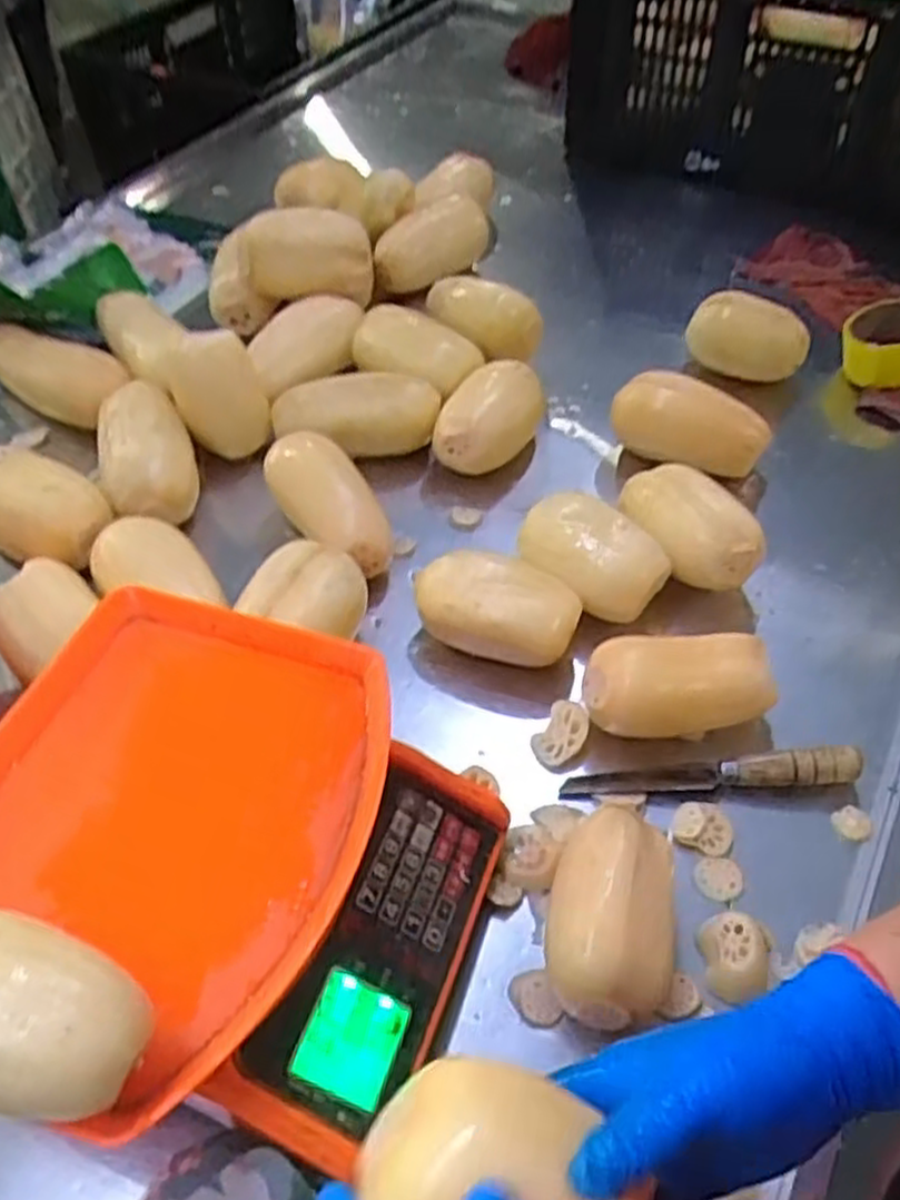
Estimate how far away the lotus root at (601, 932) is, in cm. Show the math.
Edge pixels: (610, 804), (608, 1033)
Physical size ≈ 13.7 cm
Apparent size = √((610 − 608)² + (1033 − 804)²) = 229 px
Focal length ≈ 870 px
Depth = focal length × physical size ÷ apparent size = 870 × 13.7 ÷ 229 = 52.0 cm
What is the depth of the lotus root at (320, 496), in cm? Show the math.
Edge pixels: (281, 437), (376, 578)
Physical size ≈ 14.3 cm
Apparent size = √((376 − 281)² + (578 − 437)²) = 170 px
Depth = focal length × physical size ÷ apparent size = 870 × 14.3 ÷ 170 = 73.2 cm
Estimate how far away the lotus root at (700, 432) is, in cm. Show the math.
Edge pixels: (612, 404), (770, 444)
Physical size ≈ 15.1 cm
Apparent size = √((770 − 612)² + (444 − 404)²) = 163 px
Depth = focal length × physical size ÷ apparent size = 870 × 15.1 ÷ 163 = 80.6 cm
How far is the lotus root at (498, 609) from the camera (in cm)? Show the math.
Edge pixels: (413, 579), (575, 633)
Physical size ≈ 13.2 cm
Apparent size = √((575 − 413)² + (633 − 579)²) = 171 px
Depth = focal length × physical size ÷ apparent size = 870 × 13.2 ÷ 171 = 67.2 cm
